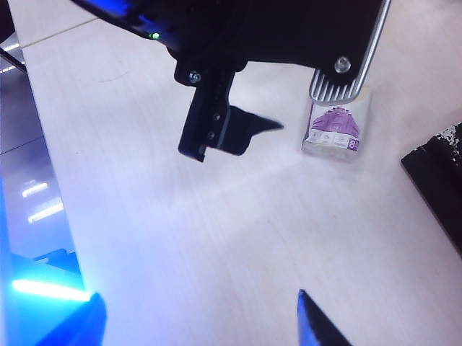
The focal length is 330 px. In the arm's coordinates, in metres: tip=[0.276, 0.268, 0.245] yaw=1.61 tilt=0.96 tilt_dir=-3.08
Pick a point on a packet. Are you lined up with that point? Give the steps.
Packet: at (333, 130)
Going straight down, the gripper lands at: (234, 310)
Error right in the image ≈ 0.091 m
Error up in the image ≈ 0.159 m
Image right, in the arm's axes = (cos(yaw), sin(yaw)) = (cos(1.61), sin(1.61)) = (-0.039, 0.999)
Image up, in the arm's axes = (-sin(yaw), cos(yaw)) = (-0.999, -0.039)
Move = error right * image right + error up * image up = 0.091 * (-0.039, 0.999) + 0.159 * (-0.999, -0.039) = (-0.162, 0.085) m
Target = tip + move = (0.276, 0.268) + (-0.162, 0.085) = (0.114, 0.353) m
Distance to move = sqrt((-0.162)^2 + 0.085^2) = 0.183 m
Lined up (within 0.02 m)? 0.183 >= 0.02, so no
